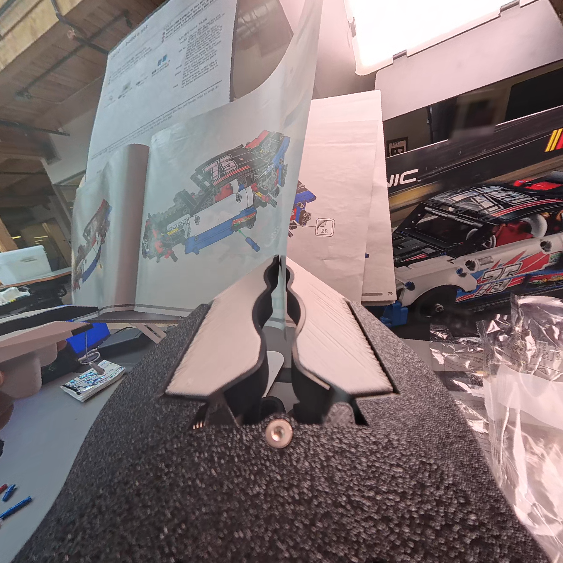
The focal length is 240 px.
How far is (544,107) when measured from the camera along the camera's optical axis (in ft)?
0.756

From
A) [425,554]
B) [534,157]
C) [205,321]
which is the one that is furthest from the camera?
[534,157]

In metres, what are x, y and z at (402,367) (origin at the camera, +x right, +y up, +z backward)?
(0.036, -0.026, -0.071)

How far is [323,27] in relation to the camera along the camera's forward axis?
221mm

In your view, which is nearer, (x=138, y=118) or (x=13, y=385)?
(x=13, y=385)

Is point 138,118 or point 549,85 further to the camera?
point 138,118

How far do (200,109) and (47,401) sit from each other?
0.571 meters

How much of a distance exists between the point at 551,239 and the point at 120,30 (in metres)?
4.788

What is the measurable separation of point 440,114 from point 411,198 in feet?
0.300

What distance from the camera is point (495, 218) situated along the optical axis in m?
0.253

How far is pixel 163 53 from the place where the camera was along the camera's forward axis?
0.316 metres

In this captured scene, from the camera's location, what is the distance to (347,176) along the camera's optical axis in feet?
0.676

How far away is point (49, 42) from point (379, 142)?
4.482 metres

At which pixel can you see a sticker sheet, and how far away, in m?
(91, 381), 0.449 m

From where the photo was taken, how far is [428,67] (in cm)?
27.3

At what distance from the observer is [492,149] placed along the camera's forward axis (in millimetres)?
234

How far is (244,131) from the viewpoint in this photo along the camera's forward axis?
204mm

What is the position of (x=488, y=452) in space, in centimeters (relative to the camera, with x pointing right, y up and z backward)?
(16.5, -13.6, -18.8)
